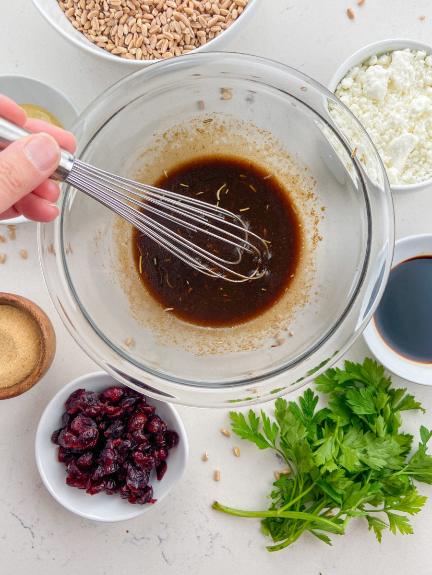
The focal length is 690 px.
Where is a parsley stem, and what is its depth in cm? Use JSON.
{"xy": [278, 514], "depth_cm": 49.0}
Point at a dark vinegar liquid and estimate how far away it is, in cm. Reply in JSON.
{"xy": [256, 216], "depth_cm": 46.6}
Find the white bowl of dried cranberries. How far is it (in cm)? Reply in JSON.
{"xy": [109, 448], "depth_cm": 47.2}
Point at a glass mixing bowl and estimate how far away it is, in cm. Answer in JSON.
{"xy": [289, 155], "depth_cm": 47.1}
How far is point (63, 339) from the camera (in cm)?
50.7
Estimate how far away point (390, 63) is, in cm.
47.6
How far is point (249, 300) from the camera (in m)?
0.466
